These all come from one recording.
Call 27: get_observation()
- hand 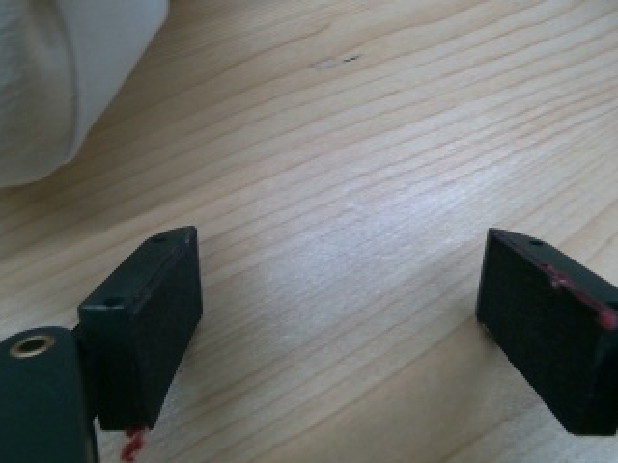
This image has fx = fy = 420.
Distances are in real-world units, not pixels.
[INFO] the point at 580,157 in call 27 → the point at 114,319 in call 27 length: 13.7 centimetres.
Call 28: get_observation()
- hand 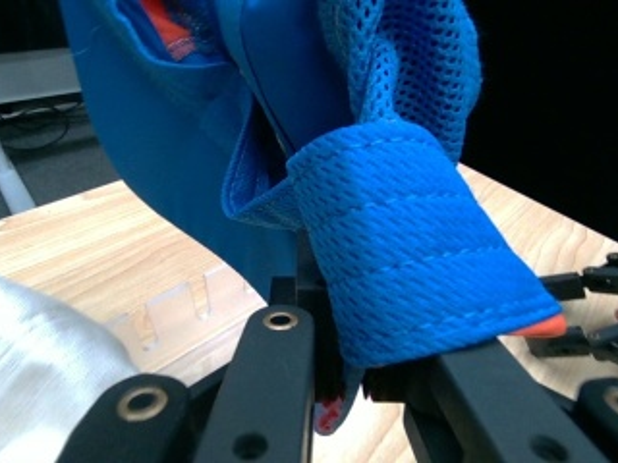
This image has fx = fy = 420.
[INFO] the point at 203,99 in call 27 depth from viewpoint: 14.1 centimetres.
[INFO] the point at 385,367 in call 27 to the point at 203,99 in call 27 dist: 10.3 centimetres.
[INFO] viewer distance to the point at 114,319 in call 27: 6.1 centimetres.
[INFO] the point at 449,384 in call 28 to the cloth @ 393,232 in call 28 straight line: 2.5 centimetres.
